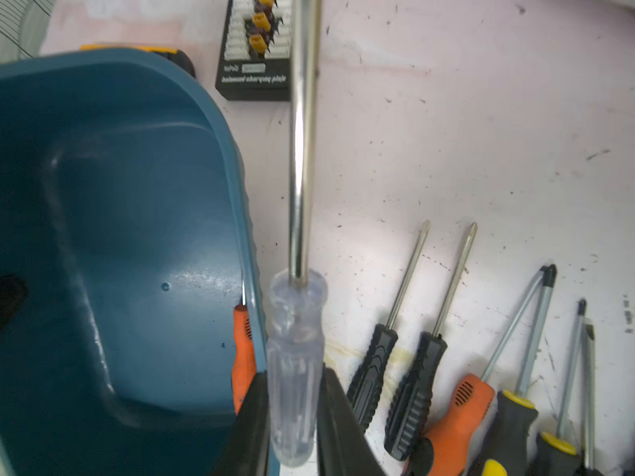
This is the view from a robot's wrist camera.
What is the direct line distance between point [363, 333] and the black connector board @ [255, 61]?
approx. 8.4 in
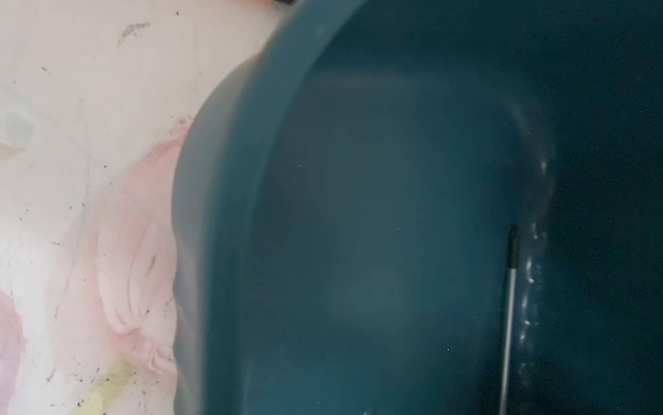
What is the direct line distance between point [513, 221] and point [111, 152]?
approx. 6.3 in
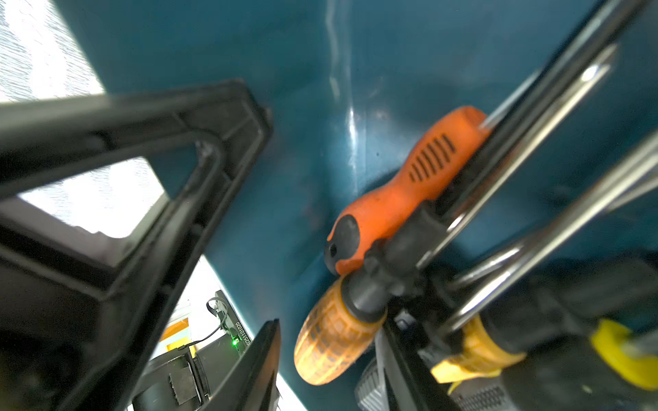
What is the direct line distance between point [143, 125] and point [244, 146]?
approx. 0.9 in
